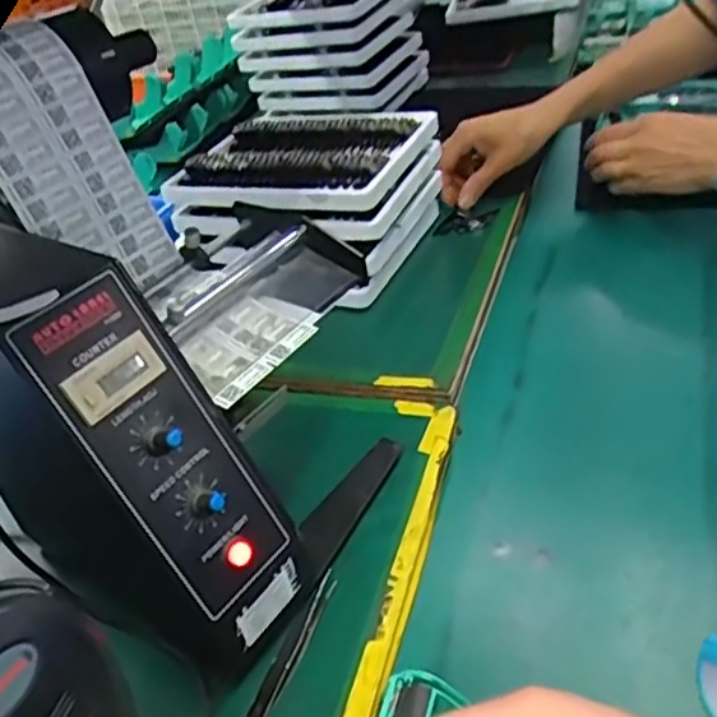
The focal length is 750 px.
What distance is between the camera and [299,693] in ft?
1.331

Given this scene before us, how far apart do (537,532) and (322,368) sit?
0.229 m

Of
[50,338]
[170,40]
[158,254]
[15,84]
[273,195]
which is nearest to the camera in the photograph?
[50,338]

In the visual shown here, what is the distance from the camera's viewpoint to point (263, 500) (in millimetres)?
408

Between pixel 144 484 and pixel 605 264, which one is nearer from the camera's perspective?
pixel 144 484

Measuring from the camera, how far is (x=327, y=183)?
0.642m

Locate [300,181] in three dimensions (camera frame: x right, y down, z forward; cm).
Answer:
(-5.1, -15.4, 65.8)

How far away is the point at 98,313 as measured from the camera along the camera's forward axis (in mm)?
357

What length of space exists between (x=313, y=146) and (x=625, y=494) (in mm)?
418

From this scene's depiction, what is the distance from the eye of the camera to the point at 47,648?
214 millimetres

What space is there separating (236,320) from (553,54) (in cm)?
76.9

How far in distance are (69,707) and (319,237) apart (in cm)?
31.5

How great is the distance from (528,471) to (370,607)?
0.171m

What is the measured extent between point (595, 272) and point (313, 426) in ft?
0.967

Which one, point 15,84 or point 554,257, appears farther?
point 554,257

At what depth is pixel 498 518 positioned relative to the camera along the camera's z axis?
51.1 centimetres

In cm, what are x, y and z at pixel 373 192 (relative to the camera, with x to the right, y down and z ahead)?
(1.2, -13.4, 60.7)

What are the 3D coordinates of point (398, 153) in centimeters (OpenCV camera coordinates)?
(3.5, -18.1, 66.4)

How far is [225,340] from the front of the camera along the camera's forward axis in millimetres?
430

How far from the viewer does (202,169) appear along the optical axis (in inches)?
27.32

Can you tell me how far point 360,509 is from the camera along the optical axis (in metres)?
0.483

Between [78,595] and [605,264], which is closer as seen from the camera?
[78,595]

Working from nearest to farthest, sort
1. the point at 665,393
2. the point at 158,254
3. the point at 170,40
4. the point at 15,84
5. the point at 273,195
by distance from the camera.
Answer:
the point at 15,84 < the point at 158,254 < the point at 665,393 < the point at 273,195 < the point at 170,40
